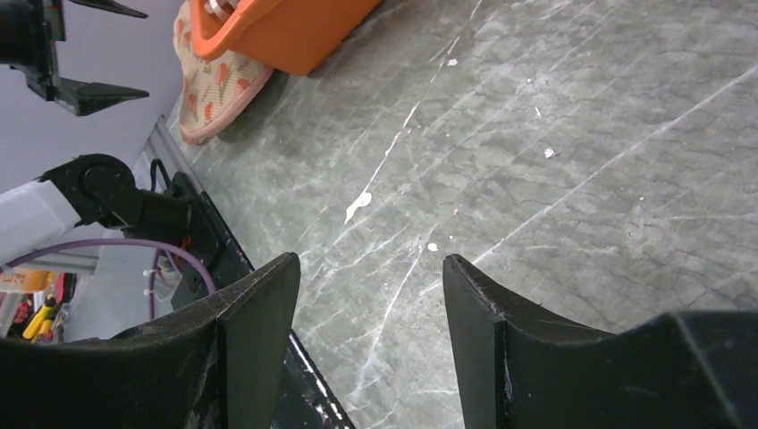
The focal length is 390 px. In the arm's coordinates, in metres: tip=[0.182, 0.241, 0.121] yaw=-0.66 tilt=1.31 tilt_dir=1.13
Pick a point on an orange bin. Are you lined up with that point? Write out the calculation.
Orange bin: pixel (285, 33)
Spot straight below the gripper: (494, 296)
Gap right in the picture ≈ -0.148 m
Gap up in the picture ≈ 0.243 m
Picture right, in the arm's axes = (cos(yaw), sin(yaw)) = (cos(-0.66), sin(-0.66)) = (0.790, -0.613)
Picture up, in the arm's axes = (-sin(yaw), cos(yaw)) = (0.613, 0.790)
Move = gap right × picture right + gap up × picture up = -0.148 × (0.790, -0.613) + 0.243 × (0.613, 0.790) = (0.032, 0.283) m
Target = tip + move = (0.182, 0.241) + (0.032, 0.283) = (0.214, 0.524) m
Length of the move = √(0.032² + 0.283²) = 0.285 m
Lined up (within 0.02 m)? 0.285 ≥ 0.02, so no
